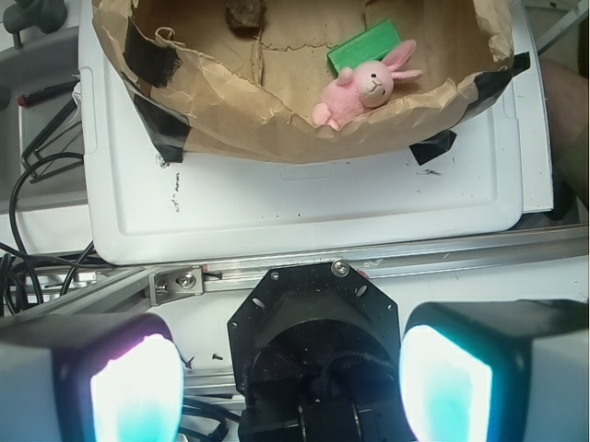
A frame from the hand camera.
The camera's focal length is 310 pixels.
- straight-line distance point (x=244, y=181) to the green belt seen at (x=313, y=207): Not in the image
- white plastic tray position in the image: (x=304, y=199)
- point (x=131, y=52) distance from lens: 0.17 metres
- point (x=277, y=236) z distance from camera: 0.29 metres
- sensor-to-small soft pink plush bunny distance: 0.24 metres
